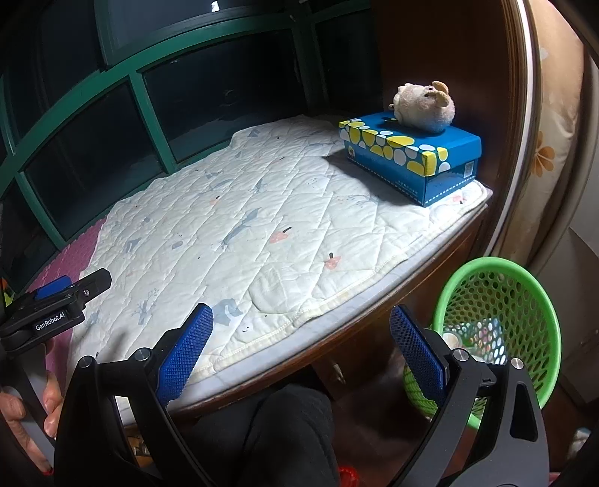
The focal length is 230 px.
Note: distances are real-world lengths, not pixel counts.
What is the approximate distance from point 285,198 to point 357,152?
6.44 inches

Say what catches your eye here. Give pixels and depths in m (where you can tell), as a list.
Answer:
- small plush toy (425, 107): 0.254 m
- blue tissue box (412, 157): 0.267 m
- green mesh basket (498, 296)
- dark-clothed knee (270, 431): 0.226 m

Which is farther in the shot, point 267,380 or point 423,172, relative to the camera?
point 423,172

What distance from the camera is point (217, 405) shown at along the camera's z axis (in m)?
0.202

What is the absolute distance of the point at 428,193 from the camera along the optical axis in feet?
0.941

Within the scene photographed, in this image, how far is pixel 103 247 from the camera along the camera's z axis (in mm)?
440

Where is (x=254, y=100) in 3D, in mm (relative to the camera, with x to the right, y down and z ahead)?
(-174, -526, 731)

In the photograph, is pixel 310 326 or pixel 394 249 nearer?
pixel 310 326

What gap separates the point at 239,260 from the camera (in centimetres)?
31.3

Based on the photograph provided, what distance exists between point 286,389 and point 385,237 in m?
0.274

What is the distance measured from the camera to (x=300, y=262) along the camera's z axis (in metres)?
0.284

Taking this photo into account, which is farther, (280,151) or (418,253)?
(280,151)

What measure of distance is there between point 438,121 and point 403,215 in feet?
0.507

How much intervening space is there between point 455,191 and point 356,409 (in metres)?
0.668

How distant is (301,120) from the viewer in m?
0.739

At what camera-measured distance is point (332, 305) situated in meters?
0.234

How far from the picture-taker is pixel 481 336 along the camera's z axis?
357 millimetres

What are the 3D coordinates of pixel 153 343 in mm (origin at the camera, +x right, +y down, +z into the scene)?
(-189, 130, 231)
